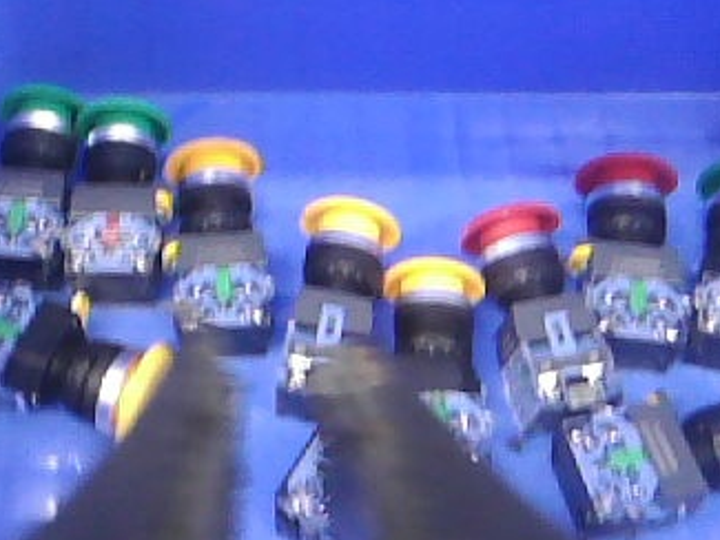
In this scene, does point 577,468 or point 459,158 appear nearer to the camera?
point 577,468

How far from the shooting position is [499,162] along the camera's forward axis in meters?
0.463

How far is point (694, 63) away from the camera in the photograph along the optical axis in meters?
0.470

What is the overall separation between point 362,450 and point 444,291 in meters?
0.301

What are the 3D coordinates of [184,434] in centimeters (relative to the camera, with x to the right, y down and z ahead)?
(-1.6, 1.5, 10.0)

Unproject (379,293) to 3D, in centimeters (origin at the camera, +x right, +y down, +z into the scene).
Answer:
(0.7, 0.8, 40.1)

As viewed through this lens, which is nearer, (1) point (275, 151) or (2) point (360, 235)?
(2) point (360, 235)

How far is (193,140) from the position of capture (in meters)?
0.455

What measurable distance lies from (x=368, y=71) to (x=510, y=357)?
0.455 feet

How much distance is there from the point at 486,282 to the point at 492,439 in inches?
2.22

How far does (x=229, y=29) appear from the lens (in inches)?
16.99

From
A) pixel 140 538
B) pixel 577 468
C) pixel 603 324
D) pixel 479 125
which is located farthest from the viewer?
pixel 479 125

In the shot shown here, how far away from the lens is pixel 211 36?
0.434m

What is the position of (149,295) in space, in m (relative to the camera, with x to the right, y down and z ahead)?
(-0.079, 0.010, 0.407)

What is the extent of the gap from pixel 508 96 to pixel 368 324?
14.9cm

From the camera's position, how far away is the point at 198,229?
40.7cm

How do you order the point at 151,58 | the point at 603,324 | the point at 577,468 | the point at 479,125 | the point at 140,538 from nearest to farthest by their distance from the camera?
the point at 140,538 → the point at 577,468 → the point at 603,324 → the point at 151,58 → the point at 479,125

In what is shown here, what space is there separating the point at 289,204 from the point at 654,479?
6.73 inches

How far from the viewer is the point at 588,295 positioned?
40.7 cm

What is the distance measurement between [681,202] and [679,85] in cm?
5.9

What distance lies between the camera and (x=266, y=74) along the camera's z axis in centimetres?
45.6

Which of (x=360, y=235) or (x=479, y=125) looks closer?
(x=360, y=235)

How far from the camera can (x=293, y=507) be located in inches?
14.43
